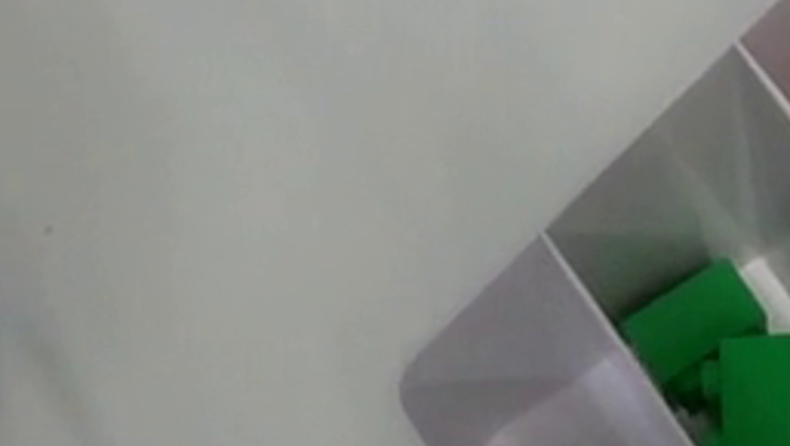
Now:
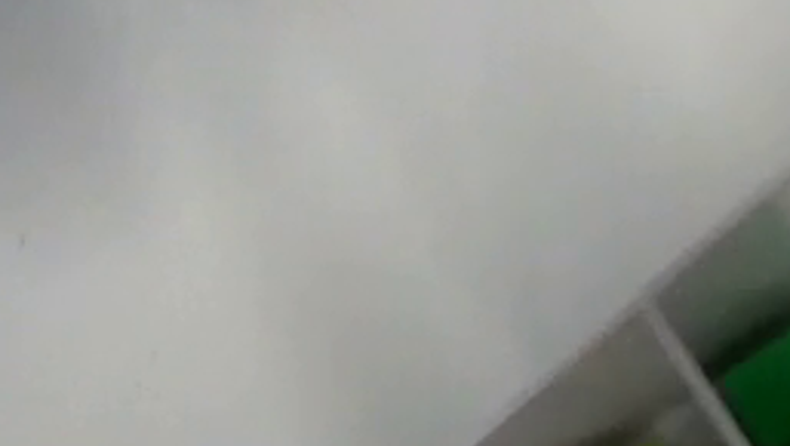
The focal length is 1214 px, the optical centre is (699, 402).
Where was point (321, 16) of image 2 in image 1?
[299, 53]
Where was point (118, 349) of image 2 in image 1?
[120, 330]
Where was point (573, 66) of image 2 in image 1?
[510, 89]
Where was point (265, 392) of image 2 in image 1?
[247, 362]
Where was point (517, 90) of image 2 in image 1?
[464, 110]
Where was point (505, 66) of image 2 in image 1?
[453, 90]
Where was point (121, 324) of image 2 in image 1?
[124, 309]
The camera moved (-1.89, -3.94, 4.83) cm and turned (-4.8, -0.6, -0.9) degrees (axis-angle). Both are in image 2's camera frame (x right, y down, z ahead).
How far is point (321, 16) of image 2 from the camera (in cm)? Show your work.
Same point in image 1: (299, 53)
Lens distortion: small
Without the rotation = (299, 53) rotated by (4.8, 0.6, 0.9) degrees = (308, -65)
Shift in y = -65 - 16 = -81 px
Pixels from centre = -65 - 402 = -467 px
Depth = (focal length · move down - pixels from centre · move ahead) / shift = (1214 · (-3.94) - (-467) · 4.83) / (-81) = (-4783.16 - (-2255.61)) / (-81) = -2527.55 / (-81) = 31.2 cm
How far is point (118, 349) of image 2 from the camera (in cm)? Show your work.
Same point in image 1: (120, 330)
Lens distortion: small
Without the rotation = (120, 330) rotated by (4.8, 0.6, 0.9) degrees = (133, 219)
Shift in y = 219 - 349 = -130 px
Pixels from centre = 219 - 402 = -183 px
Depth = (focal length · move down - pixels from centre · move ahead) / shift = (1214 · (-3.94) - (-183) · 4.83) / (-130) = (-4783.16 - (-883.89)) / (-130) = -3899.27 / (-130) = 30.0 cm
